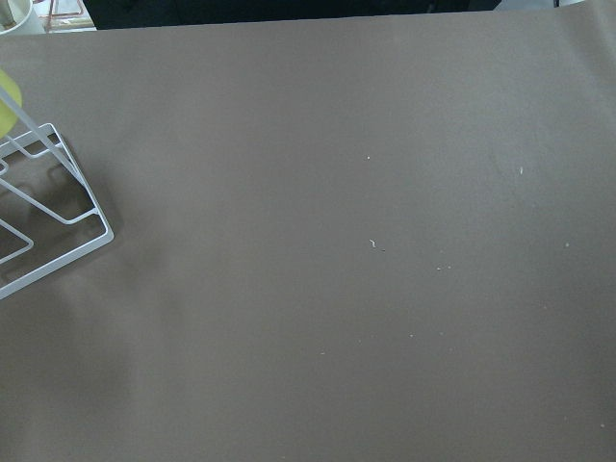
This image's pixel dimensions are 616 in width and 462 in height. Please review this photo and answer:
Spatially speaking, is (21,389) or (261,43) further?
(261,43)

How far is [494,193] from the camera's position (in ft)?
1.373

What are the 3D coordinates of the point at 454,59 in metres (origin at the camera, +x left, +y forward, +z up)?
(-0.156, 0.476, 0.186)

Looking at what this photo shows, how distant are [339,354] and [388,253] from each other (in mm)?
97

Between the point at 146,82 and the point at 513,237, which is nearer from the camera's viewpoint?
the point at 513,237

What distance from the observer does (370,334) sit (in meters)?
0.367

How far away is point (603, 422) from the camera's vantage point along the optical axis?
35.0 centimetres

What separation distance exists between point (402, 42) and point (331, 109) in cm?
11.8

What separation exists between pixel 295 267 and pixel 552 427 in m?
0.239

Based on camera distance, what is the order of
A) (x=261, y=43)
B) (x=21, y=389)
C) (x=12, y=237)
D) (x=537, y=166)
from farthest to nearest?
(x=261, y=43) > (x=537, y=166) > (x=12, y=237) > (x=21, y=389)

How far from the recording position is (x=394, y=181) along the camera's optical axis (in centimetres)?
41.9

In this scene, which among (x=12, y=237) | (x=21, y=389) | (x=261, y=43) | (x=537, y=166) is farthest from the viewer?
(x=261, y=43)

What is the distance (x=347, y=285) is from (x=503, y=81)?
27.9cm

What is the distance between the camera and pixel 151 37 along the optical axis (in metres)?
0.470

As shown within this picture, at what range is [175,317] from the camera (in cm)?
36.5

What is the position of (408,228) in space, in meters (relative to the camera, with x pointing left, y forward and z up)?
(-0.090, 0.402, 0.005)

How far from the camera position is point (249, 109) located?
0.442m

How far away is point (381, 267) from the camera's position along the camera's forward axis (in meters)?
0.388

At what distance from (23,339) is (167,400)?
4.99 inches

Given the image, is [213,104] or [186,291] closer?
[186,291]

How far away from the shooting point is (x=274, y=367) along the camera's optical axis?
0.354 m

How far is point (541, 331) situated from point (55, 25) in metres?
0.672

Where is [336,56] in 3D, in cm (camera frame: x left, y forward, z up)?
(-2.9, 47.1, 18.6)
